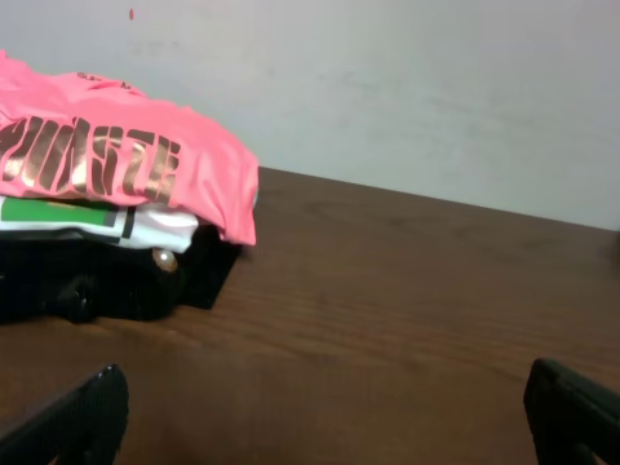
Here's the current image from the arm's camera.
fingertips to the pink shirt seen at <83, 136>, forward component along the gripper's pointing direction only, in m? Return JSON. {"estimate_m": 0.228}
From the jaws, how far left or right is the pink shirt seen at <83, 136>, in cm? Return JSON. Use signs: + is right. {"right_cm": -16.9}
